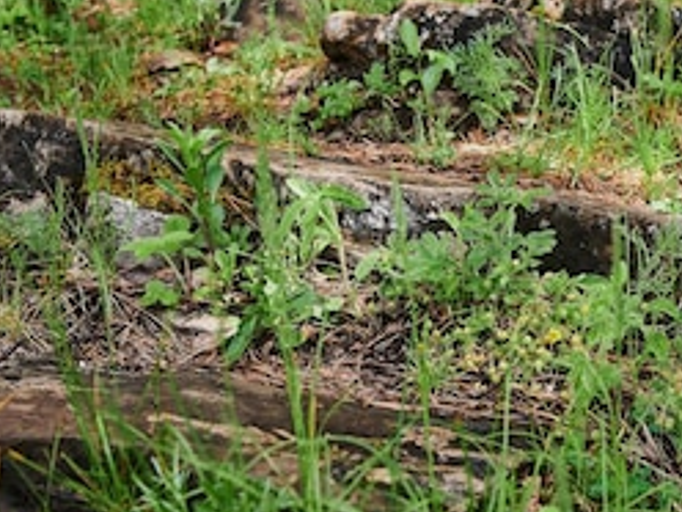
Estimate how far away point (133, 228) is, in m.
2.982
